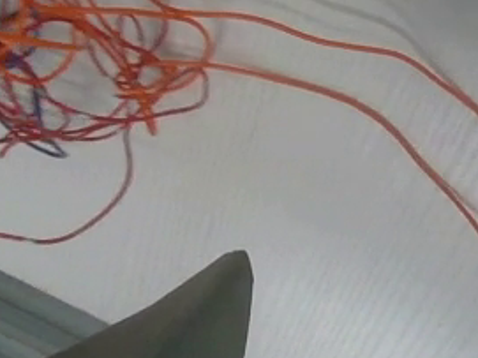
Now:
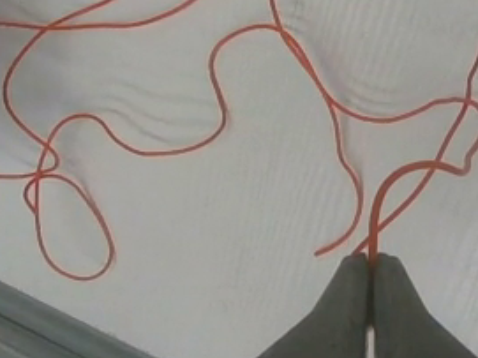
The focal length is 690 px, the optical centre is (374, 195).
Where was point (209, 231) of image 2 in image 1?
[170, 194]
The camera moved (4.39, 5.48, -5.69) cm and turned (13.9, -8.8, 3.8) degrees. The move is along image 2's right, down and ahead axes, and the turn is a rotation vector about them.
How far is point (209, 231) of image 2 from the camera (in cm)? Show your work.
Same point in image 1: (170, 194)
Lens distortion: small
With the camera's turn undone = (170, 194) rotated by (-13.9, 8.8, -3.8) degrees = (283, 372)
Shift in y = 372 - 231 = 141 px
Pixels from centre = 372 - 195 = 177 px
Depth = (focal length * move down - pixels from centre * move ahead) / shift = (690 * 5.48 - 177 * (-5.69)) / 141 = (3781.2 - (-1007.13)) / 141 = 4788.33 / 141 = 34.0 cm
